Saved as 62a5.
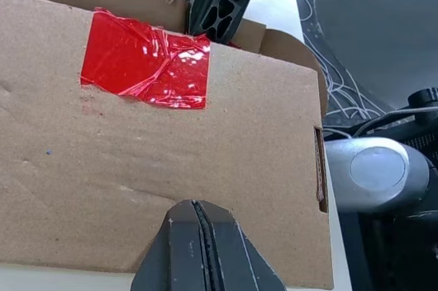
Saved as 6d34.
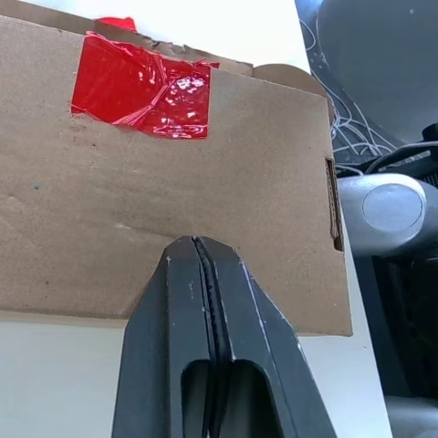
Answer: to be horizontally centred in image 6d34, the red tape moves right.
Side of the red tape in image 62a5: left.
